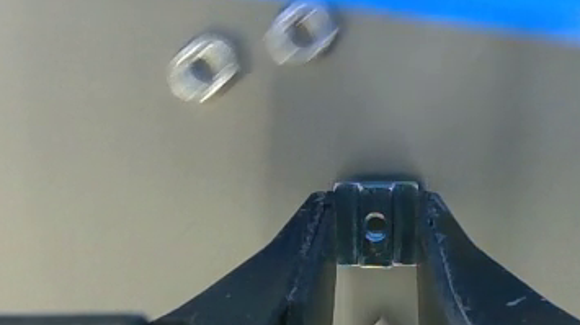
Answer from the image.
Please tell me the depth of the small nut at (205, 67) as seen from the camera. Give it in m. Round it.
0.15 meters
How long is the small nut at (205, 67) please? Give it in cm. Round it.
2 centimeters
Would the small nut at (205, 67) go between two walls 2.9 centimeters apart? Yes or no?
Yes
